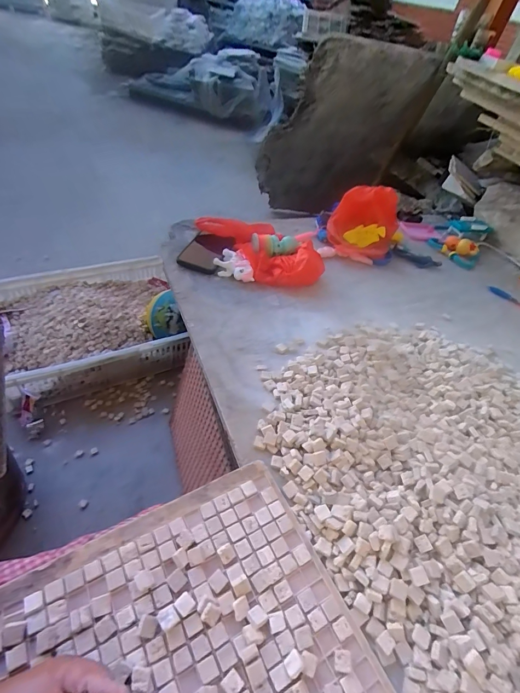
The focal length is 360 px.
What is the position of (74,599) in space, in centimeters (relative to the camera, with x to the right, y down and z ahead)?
(-17.7, 24.2, 34.0)

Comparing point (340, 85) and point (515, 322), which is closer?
point (515, 322)

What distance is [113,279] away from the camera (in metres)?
1.233

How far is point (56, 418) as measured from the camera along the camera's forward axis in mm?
972

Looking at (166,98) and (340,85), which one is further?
(166,98)

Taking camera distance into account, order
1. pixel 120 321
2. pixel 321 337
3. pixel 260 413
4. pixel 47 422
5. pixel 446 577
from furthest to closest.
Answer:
pixel 120 321 → pixel 47 422 → pixel 321 337 → pixel 260 413 → pixel 446 577

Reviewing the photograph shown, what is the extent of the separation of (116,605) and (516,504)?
45.7 centimetres

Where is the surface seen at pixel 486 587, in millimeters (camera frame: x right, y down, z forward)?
(231, 245, 363)

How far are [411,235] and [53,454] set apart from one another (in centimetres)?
114.7

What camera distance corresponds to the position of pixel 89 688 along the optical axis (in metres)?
0.251

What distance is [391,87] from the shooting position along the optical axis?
112.1cm

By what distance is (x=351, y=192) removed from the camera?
82.5 cm

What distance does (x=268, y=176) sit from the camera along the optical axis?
158.4cm

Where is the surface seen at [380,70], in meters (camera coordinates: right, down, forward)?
(0.357, -0.816, 1.051)

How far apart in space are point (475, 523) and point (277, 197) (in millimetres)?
1684

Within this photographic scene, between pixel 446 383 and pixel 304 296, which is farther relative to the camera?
pixel 304 296

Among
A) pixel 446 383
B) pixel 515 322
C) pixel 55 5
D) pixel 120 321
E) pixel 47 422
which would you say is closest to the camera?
pixel 446 383

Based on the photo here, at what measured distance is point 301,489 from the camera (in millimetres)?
433

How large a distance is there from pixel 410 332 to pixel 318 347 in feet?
0.682

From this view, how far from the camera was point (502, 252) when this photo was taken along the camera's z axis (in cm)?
105.3

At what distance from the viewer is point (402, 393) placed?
56.7 cm

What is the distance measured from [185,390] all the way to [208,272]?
0.318 meters

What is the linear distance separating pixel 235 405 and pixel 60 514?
0.595 m
